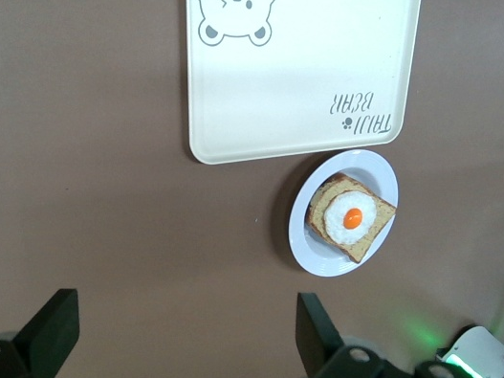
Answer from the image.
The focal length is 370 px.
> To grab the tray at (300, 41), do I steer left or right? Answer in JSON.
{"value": "right"}
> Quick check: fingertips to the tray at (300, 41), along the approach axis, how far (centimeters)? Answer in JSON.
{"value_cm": 37.2}
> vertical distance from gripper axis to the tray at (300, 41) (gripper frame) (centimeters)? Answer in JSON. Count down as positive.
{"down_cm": -21.1}
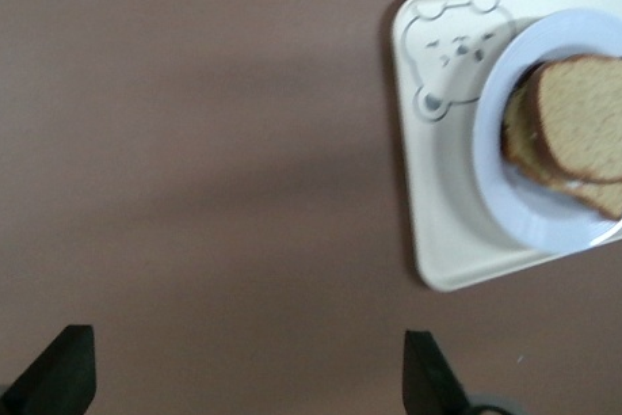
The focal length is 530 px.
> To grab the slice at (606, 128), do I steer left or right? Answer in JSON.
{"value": "right"}
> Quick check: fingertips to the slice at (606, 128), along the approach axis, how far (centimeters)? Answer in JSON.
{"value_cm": 27.6}
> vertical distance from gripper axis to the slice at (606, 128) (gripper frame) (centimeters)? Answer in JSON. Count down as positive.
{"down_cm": -6.3}
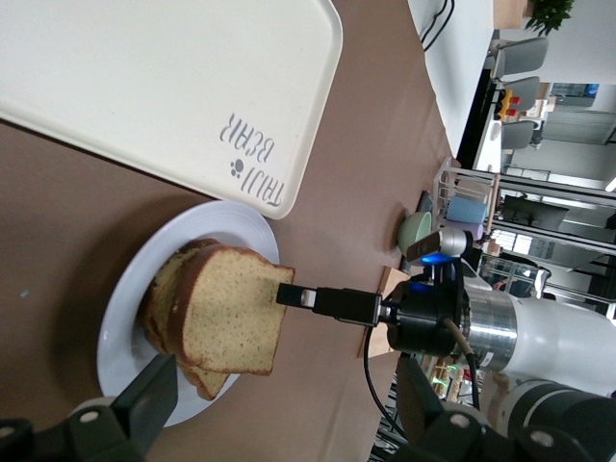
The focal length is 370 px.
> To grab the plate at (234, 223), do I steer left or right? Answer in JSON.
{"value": "left"}
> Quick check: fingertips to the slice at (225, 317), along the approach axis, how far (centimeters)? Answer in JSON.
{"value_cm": 15.4}
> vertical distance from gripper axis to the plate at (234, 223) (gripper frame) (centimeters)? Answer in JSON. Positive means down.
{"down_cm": -5.6}
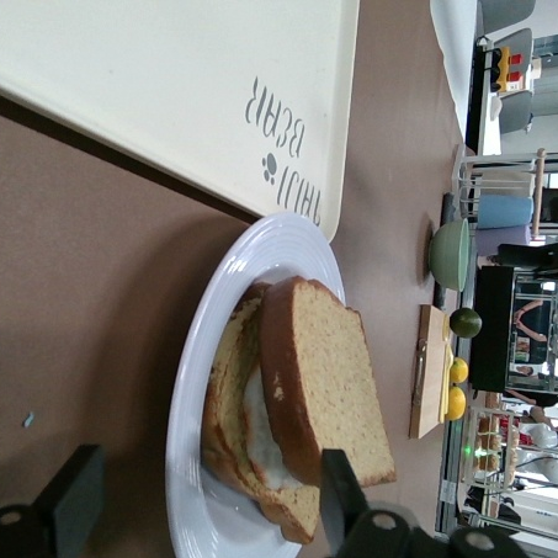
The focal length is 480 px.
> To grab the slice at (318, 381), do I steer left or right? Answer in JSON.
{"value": "right"}
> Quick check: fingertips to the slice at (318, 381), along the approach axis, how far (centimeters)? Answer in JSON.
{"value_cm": 6.6}
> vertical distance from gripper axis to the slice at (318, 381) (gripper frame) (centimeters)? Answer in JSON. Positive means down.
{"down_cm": -1.8}
